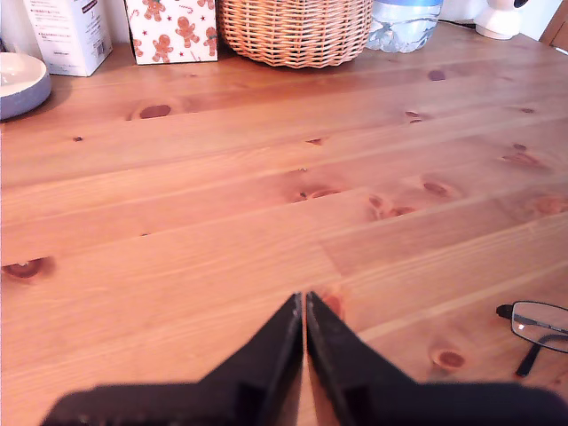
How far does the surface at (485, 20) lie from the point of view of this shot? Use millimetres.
747
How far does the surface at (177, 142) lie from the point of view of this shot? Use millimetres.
412
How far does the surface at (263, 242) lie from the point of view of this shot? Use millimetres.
320
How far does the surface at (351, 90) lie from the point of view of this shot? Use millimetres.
524
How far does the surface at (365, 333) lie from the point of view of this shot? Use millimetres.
269
